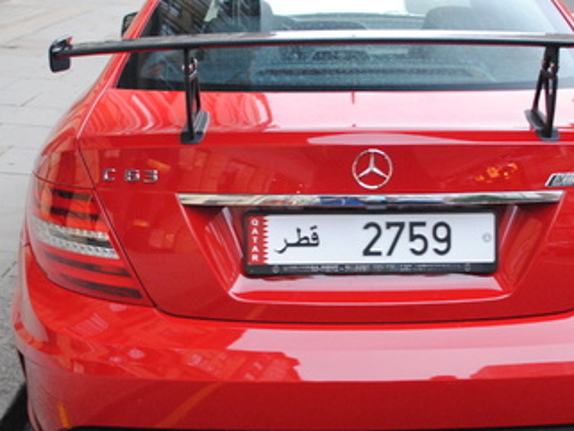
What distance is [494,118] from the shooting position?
2.59 meters

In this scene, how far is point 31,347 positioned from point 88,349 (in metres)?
0.21

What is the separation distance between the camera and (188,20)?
136 inches

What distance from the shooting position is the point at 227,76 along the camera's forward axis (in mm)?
2869

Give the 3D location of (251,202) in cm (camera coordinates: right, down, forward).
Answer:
(-8, -3, 249)

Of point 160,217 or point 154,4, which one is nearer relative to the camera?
point 160,217

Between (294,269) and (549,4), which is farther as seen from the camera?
(549,4)

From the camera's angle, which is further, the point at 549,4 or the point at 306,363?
the point at 549,4

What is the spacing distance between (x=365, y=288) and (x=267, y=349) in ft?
0.88

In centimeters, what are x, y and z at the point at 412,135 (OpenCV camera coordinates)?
(29, -18, 249)

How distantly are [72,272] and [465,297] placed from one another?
0.94m

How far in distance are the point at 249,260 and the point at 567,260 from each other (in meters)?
0.75

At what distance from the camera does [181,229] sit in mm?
2515

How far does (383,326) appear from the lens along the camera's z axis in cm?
252

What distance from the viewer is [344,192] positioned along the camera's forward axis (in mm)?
2479

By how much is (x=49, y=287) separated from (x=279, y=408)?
0.66 m

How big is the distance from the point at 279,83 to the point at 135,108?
373 mm

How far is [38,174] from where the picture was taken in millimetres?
2795

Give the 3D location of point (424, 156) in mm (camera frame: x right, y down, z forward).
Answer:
(313, -134, 2474)

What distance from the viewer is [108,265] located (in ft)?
8.50

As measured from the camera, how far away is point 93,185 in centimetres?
259
